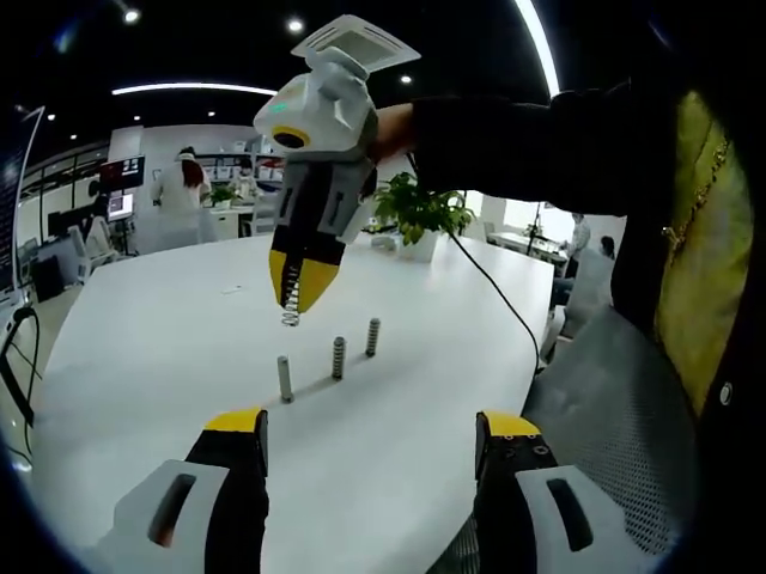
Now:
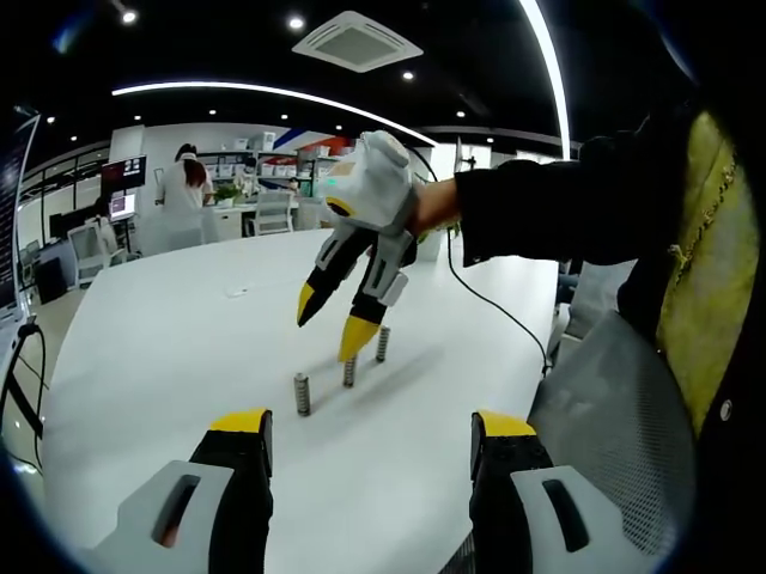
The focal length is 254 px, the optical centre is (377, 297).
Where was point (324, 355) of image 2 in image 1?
[313, 348]
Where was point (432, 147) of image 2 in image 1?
hidden
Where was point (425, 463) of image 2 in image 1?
[416, 457]
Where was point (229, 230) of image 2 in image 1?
[225, 231]
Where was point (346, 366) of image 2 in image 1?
[335, 358]
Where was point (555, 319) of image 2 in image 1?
[550, 322]
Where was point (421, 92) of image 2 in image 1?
[419, 95]
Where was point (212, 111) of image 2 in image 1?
[211, 113]
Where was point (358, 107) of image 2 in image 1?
hidden
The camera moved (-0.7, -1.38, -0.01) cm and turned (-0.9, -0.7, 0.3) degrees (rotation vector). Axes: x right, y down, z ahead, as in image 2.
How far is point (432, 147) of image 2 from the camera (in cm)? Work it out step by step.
In image 1: hidden, so can't triangulate
Estimated depth ≈ 552.2 cm
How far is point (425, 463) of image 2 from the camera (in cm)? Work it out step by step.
In image 1: (416, 457)
Lens distortion: too large to triangulate
Estimated depth ≈ 21.3 cm
